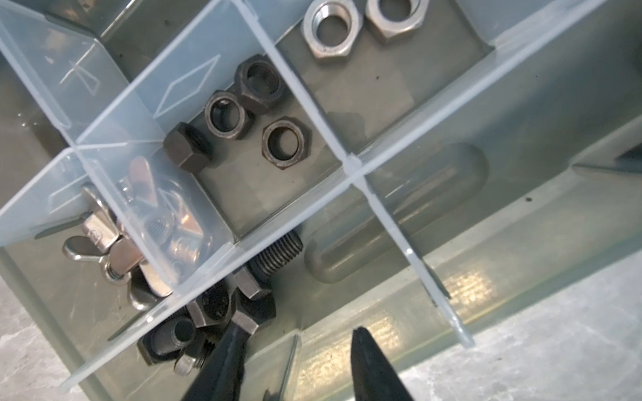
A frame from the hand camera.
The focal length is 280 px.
Operator: In terms of depth, which comes first from the camera: pixel (45, 121) or pixel (68, 207)? Reply in plain English.
Robot: Pixel (68, 207), I think.
Operator: How far into the scene is pixel (485, 165), counting from the camera (metres)? Reply in plain English.
Robot: 0.133m, roughly.
Operator: What's the camera's distance to pixel (450, 133) (metres)? Reply in plain English.
Robot: It's 0.132m away.
Operator: depth from camera for pixel (588, 202)
[metres] Reply in plain English.
Robot: 0.136m.
Operator: how much behind pixel (367, 375) is pixel (372, 89)
[metres] Reply in plain English.
Robot: Pixel (372, 89) is 0.053m farther back.
Operator: distance from pixel (68, 207) to pixel (588, 202) (metres)? Reply in plain English.
Robot: About 0.242m.
